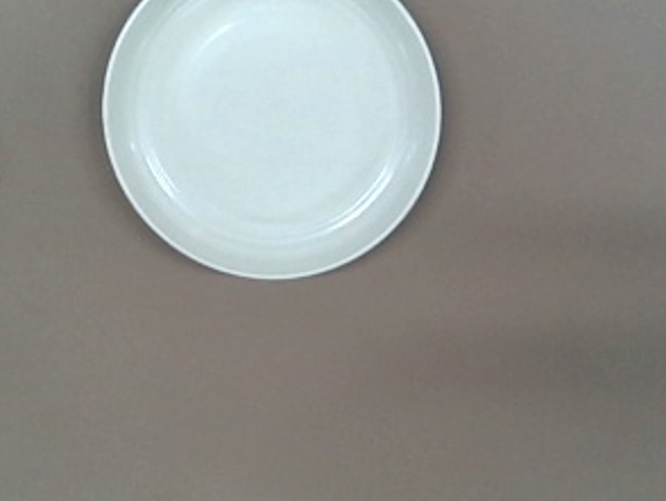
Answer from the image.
beige plate position in the image:
(270, 107)
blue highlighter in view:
No.
depth at the point at (277, 55):
52.6 cm.
distance the point at (60, 316) to the point at (374, 420):
21.9 cm.
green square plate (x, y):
Not in frame.
